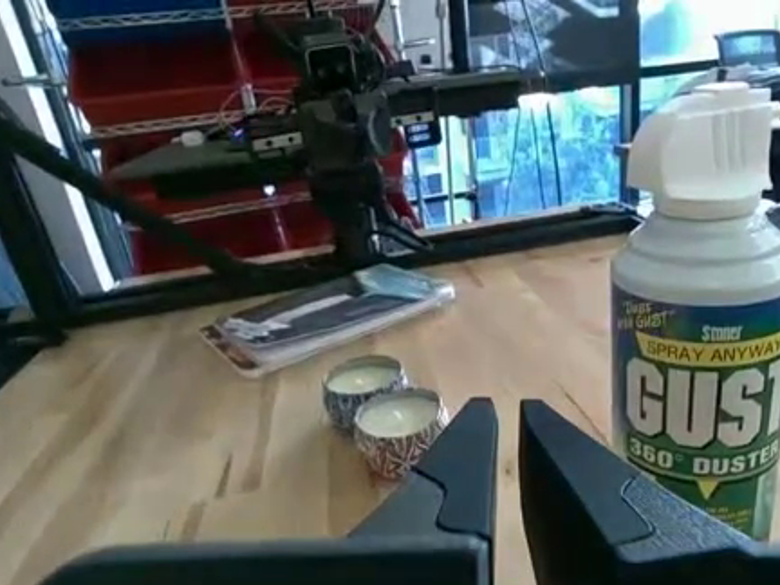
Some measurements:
Operator: For alignment with the spray can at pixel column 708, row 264, what lateral step should the arm take?
Robot: Right 2.7 inches.
Operator: If we only count the gripper's forward direction, how far is the spray can from the fingertips?
Robot: 3.5 inches.
Operator: Determine the vertical component, in the gripper camera image, of the spray can's offset from the gripper's pointing line.
Robot: Up 0.3 inches.
